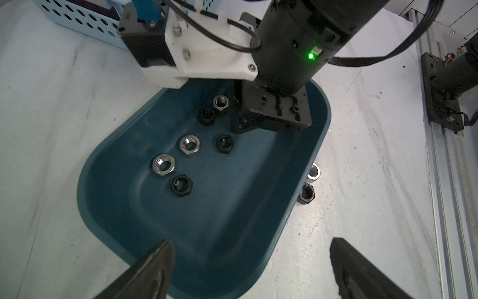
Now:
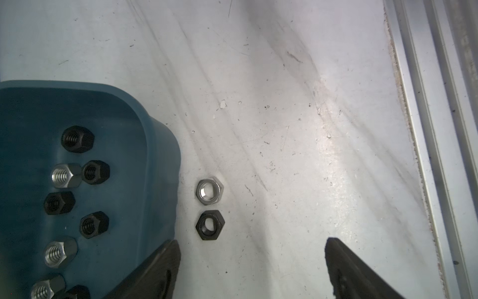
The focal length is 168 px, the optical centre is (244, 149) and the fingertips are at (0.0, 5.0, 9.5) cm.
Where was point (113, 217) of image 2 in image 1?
[235, 148]
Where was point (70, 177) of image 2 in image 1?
[226, 106]
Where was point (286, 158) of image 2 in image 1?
[360, 183]
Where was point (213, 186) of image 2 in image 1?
[312, 171]
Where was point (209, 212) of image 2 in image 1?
[307, 184]
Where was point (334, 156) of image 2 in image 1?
[388, 199]
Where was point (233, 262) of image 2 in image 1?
[306, 230]
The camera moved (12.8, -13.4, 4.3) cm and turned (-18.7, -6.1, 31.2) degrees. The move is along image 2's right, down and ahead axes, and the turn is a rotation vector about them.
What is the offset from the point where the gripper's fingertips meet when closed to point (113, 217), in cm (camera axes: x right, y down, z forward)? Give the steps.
Match in image 1: (235, 148)
Lens distortion: small
Without the rotation = (235, 148) rotated by (18.7, 6.1, -31.2) degrees = (238, 94)
Disparity in x = 238 − 113 = 125 px
Pixels from centre = 238 − 244 = -6 px
Depth = (focal length × move right − pixels from centre × move ahead) ÷ disparity = (168 × 12.8 − (-6) × 4.3) ÷ 125 = (2150.4 − (-25.8)) ÷ 125 = 2176.2 ÷ 125 = 17.4 cm
Right of the camera ≈ -13.7 cm
Down from the camera ≈ 6.6 cm
Offset = (right, down, depth) − fingertips = (-13.7, 6.6, 17.4) − (0.0, 5.0, 9.5) = (-13.7, 1.6, 7.9) cm
Between the fingers? no
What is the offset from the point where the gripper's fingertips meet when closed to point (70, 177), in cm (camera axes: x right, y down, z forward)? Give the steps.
Match in image 1: (226, 106)
Lens distortion: small
Without the rotation = (226, 106) rotated by (18.7, 6.1, -31.2) degrees = (204, 58)
Disparity in x = 204 − 70 = 134 px
Pixels from centre = 204 − 244 = -40 px
Depth = (focal length × move right − pixels from centre × move ahead) ÷ disparity = (168 × 12.8 − (-40) × 4.3) ÷ 134 = (2150.4 − (-172)) ÷ 134 = 2322.4 ÷ 134 = 17.3 cm
Right of the camera ≈ -18.1 cm
Down from the camera ≈ 2.7 cm
Offset = (right, down, depth) − fingertips = (-18.1, 2.7, 17.3) − (0.0, 5.0, 9.5) = (-18.1, -2.3, 7.8) cm
Between the fingers? no
